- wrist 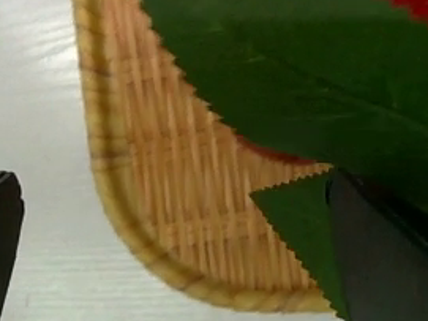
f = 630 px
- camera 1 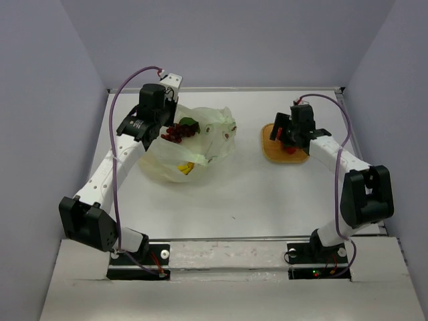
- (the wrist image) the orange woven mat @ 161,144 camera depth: 9.2 inches
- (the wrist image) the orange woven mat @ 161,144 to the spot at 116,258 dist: 2.3 inches
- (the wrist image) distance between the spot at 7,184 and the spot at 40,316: 6.2 inches
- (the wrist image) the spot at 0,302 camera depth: 5.4 inches
